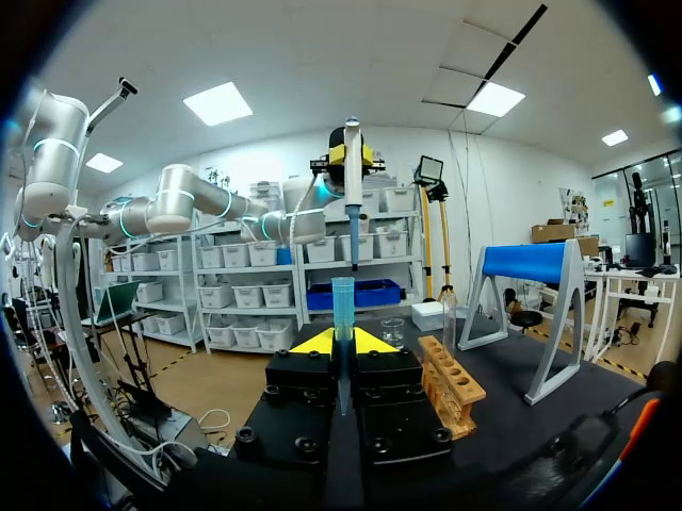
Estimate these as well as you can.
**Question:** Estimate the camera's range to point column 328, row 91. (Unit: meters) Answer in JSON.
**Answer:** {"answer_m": 1.84}

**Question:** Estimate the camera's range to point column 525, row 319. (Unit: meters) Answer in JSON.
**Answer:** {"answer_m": 1.35}

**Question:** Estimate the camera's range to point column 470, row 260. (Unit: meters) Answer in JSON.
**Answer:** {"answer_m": 2.52}

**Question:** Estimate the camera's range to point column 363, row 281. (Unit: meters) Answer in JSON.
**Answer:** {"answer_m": 2.55}

